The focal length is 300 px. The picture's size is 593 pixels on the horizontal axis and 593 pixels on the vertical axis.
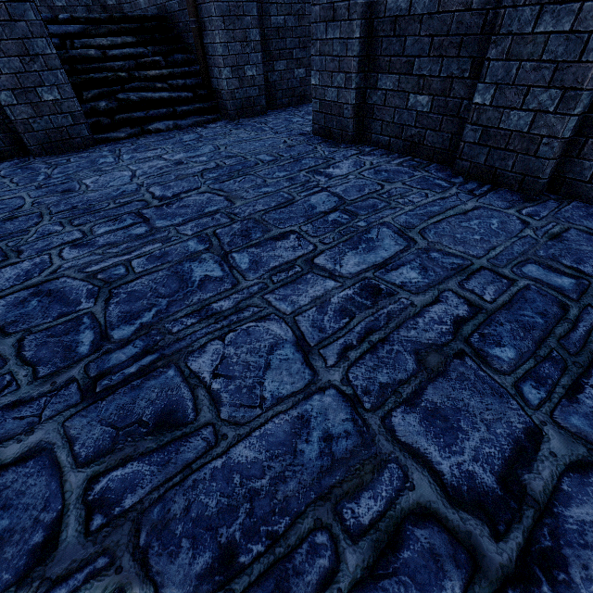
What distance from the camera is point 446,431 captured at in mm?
1370

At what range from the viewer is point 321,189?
11.5ft

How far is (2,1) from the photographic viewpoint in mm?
4016

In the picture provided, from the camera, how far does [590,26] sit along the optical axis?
2367 mm

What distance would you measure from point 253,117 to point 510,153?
5.51 metres

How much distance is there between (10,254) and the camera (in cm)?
270

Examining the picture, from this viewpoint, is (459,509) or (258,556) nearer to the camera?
(258,556)

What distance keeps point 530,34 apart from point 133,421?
431cm

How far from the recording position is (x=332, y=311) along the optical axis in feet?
6.51

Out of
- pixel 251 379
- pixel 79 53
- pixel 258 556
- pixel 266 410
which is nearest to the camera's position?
pixel 258 556

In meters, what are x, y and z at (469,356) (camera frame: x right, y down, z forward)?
(0.98, 0.34, 1.67)

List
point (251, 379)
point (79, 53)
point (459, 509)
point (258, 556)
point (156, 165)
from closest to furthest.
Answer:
point (258, 556)
point (459, 509)
point (251, 379)
point (156, 165)
point (79, 53)

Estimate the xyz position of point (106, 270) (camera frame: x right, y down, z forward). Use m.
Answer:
(-1.58, -0.22, 2.46)

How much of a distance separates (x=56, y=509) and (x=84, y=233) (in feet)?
8.42

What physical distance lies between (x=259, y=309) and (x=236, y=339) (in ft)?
0.93

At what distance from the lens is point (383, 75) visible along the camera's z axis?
4.09m

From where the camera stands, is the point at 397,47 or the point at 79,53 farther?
the point at 79,53

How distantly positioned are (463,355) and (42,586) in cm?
206

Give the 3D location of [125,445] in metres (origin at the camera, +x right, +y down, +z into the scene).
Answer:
(-0.80, 0.69, 1.38)

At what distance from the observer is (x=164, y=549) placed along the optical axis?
1.09m

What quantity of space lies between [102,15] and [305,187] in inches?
288

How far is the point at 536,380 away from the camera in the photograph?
1545 millimetres
